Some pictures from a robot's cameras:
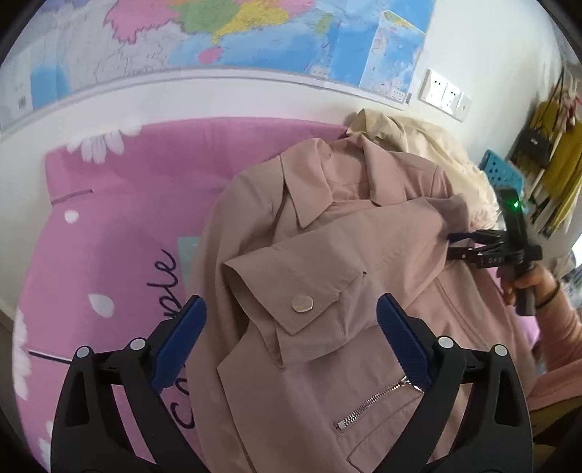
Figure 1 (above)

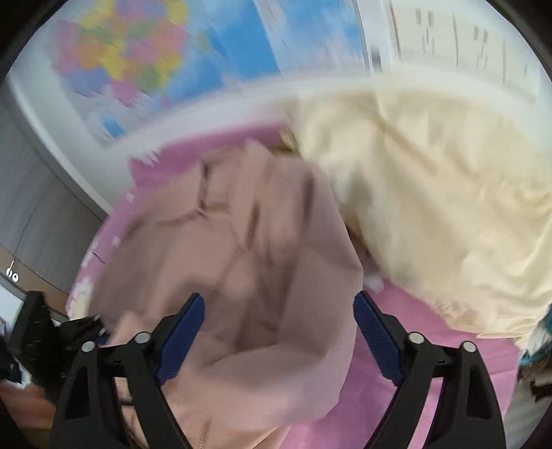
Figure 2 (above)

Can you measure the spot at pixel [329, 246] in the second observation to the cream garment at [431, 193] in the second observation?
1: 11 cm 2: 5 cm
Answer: 1
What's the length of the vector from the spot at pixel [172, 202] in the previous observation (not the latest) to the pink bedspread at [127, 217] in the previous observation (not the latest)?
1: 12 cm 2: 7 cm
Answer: 2
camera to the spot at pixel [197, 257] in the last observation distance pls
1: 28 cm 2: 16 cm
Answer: 1
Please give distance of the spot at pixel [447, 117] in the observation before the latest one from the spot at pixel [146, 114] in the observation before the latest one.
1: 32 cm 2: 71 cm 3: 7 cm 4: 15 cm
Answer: 2
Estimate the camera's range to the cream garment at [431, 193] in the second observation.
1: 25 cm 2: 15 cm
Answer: 2
